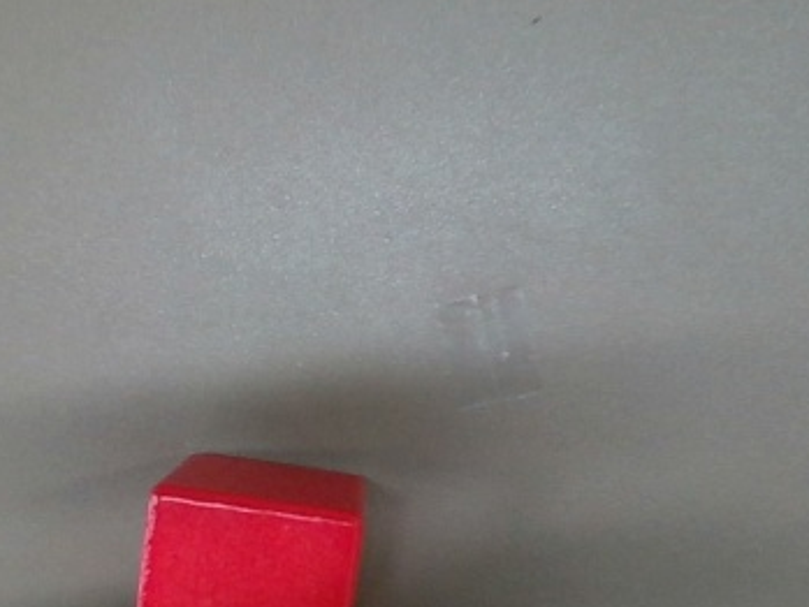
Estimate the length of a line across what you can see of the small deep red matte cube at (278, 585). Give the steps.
Actual span ~ 4.9 cm
Edge pixels: (142, 565), (353, 597)
Span in pixels = sqrt((353 - 142)**2 + (597 - 565)**2) = 213 px
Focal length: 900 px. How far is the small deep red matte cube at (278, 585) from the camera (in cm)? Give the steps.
Distance from the camera = focal length * actual span / span in pixels = 900 * 4.9 / 213 = 20.7 cm
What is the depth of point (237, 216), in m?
0.247
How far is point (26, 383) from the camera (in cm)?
25.5
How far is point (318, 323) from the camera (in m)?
0.248
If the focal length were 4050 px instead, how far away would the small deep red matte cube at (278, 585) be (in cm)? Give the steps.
Distance from the camera = focal length * actual span / span in pixels = 4050 * 4.9 / 213 = 93.2 cm
